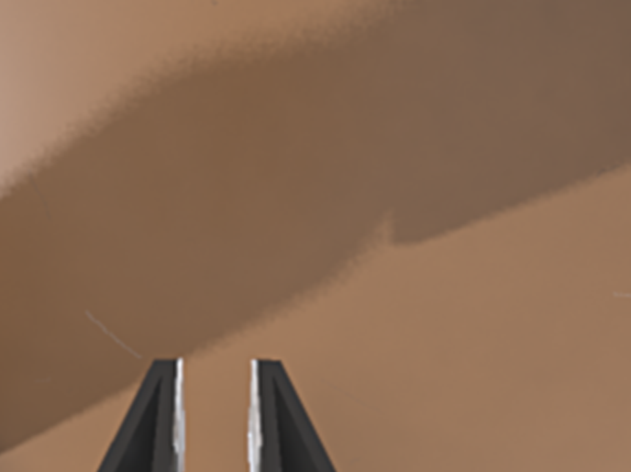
Need depth of the surface at (566, 343) from the camera.
A) 16.2 centimeters B) 33.7 centimeters
-> A
Tell me how far into the scene the surface at (108, 3) sits, measured from the camera.
A) 16.7 centimeters B) 11.3 centimeters C) 7.7 centimeters D) 24.7 centimeters
-> B
Let me know the depth of the surface at (212, 378).
A) 10.5 centimeters B) 6.8 centimeters C) 16.1 centimeters D) 24.7 centimeters
-> C
Which is closer: the surface at (93, 297), the surface at (42, 95)?
A) the surface at (93, 297) B) the surface at (42, 95)
-> B
